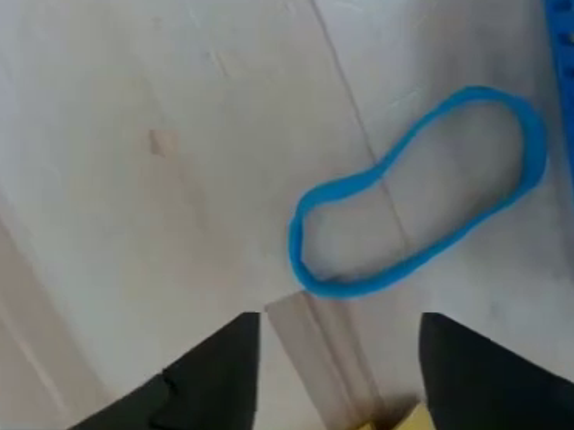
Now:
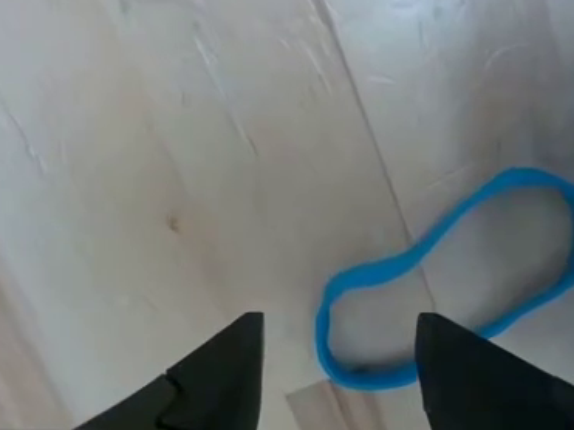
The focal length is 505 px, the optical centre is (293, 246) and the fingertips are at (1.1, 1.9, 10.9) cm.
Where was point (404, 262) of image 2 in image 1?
[369, 176]
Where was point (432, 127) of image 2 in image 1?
[393, 49]
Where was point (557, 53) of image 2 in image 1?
out of view
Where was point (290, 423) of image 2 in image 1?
[270, 332]
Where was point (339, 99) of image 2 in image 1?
[303, 20]
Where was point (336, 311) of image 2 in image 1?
[308, 226]
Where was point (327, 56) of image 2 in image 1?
out of view
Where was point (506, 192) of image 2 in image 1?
[462, 109]
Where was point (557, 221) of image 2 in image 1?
[508, 136]
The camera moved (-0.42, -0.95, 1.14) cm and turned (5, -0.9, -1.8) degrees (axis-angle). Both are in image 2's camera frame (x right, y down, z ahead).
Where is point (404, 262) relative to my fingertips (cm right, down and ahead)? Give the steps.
Same point in image 1: (369, 176)
Lens distortion: small
Corrected for the turn = (369, 176) rotated by (-5, 0.9, 1.8) degrees = (378, 223)
Parallax in y = 223 − 262 = -39 px
Pixels from centre = 223 − 246 = -23 px
Depth = (focal length × move down − pixels from centre × move ahead) / parallax = (505 × (-0.95) − (-23) × 1.14) / (-39) = (-479.75 − (-26.22)) / (-39) = -453.53 / (-39) = 11.6 cm
Right of the camera = (x − centre x) × depth / focal length = (404 − 293) × 11.6 / 505 = 2.5 cm
Down from the camera = (y − centre y) × depth / focal length = (262 − 246) × 11.6 / 505 = 0.4 cm
From the fingertips = (right, down, depth) − fingertips = (2.5, 0.4, 11.6) − (1.1, 1.9, 10.9) = (1.4, -1.5, 0.7) cm
Between the fingers? maybe
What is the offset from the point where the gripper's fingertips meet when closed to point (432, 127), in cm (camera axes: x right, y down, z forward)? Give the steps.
Same point in image 1: (393, 49)
Lens distortion: small
Corrected for the turn = (393, 49) rotated by (-5, 0.9, 1.8) degrees = (404, 101)
Parallax in x = 404 − 432 = -28 px
Pixels from centre = 404 − 293 = 111 px
Depth = (focal length × move right − pixels from centre × move ahead) / parallax = (505 × (-0.42) − 111 × 1.14) / (-28) = (-212.1 − 126.54) / (-28) = -338.64 / (-28) = 12.1 cm
Right of the camera = (x − centre x) × depth / focal length = (432 − 293) × 12.1 / 505 = 3.3 cm
Down from the camera = (y − centre y) × depth / focal length = (127 − 246) × 12.1 / 505 = -2.9 cm
From the fingertips = (right, down, depth) − fingertips = (3.3, -2.9, 12.1) − (1.1, 1.9, 10.9) = (2.2, -4.8, 1.2) cm
Between the fingers? no
